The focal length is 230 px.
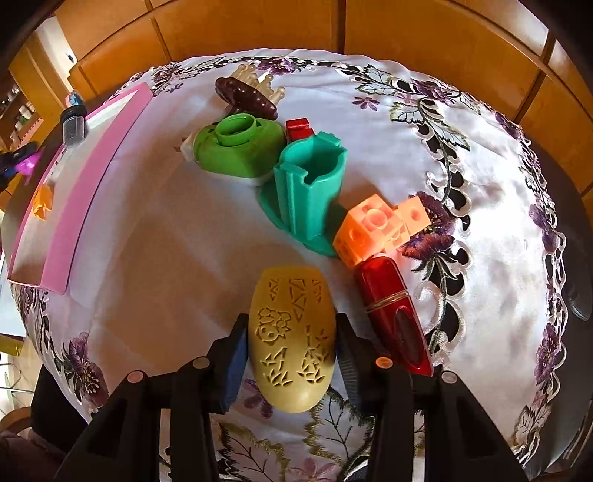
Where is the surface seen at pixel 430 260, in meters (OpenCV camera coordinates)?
(0.091, 0.000, 0.130)

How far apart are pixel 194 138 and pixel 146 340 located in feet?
0.488

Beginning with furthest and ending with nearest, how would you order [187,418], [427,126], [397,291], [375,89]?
1. [375,89]
2. [427,126]
3. [397,291]
4. [187,418]

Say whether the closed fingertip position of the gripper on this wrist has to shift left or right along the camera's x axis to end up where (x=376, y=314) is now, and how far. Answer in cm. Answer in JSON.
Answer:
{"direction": "right", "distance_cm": 4.1}

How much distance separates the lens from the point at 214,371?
74mm

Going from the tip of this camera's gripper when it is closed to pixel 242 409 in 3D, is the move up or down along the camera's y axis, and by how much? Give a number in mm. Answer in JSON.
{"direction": "down", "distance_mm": 47}

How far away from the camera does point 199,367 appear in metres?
0.074

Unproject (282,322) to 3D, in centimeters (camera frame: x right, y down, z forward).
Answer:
(-0.4, 2.9, 10.2)

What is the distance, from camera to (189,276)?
13.5 cm

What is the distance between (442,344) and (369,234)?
0.290 ft

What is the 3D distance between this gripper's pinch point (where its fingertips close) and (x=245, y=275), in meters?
0.039

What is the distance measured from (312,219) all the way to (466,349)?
0.130m

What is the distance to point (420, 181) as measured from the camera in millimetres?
152

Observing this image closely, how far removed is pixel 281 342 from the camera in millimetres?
98

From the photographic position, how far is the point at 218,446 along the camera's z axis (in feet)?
0.310

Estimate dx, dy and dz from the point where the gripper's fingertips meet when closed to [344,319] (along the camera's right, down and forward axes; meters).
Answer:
(0.025, -0.007, -0.021)

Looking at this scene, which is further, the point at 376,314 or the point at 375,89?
the point at 375,89

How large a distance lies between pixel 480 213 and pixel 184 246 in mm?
232

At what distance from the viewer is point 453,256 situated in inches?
5.07

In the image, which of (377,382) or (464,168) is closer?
(377,382)

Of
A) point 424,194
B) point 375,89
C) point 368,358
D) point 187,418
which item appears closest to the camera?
point 187,418

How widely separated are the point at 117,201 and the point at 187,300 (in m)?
0.127

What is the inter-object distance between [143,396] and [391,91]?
330 mm

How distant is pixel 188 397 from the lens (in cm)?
5.9

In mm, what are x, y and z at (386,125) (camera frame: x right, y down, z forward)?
(90, -127, 176)

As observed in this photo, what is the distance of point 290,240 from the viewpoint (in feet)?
0.462

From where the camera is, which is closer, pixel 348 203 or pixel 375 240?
pixel 375 240
